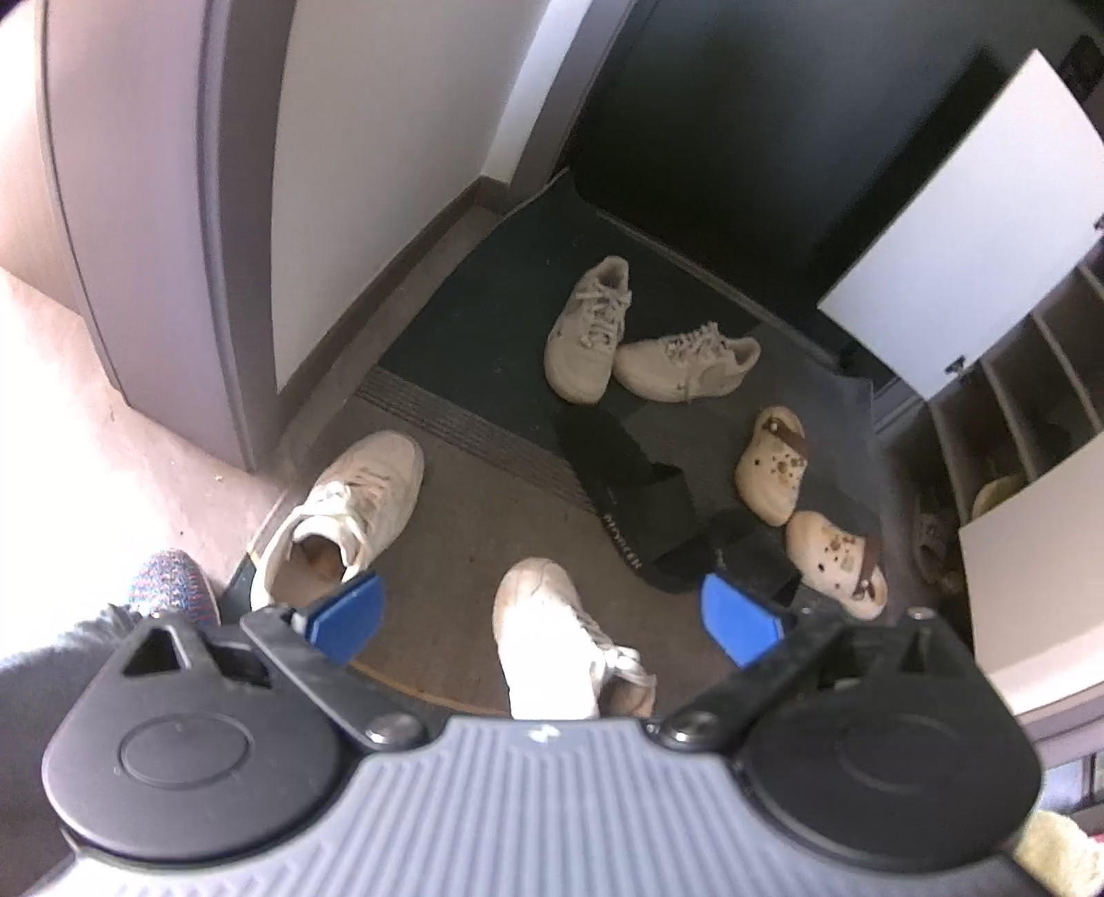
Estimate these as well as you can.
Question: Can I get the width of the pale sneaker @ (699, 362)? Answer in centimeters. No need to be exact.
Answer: about 11 cm

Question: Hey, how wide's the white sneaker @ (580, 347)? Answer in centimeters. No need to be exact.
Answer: about 10 cm

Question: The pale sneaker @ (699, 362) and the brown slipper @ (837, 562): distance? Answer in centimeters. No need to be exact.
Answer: about 39 cm

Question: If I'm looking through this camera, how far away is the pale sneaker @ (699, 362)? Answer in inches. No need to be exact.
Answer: about 32 in

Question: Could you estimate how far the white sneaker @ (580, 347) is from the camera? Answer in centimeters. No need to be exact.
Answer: about 75 cm

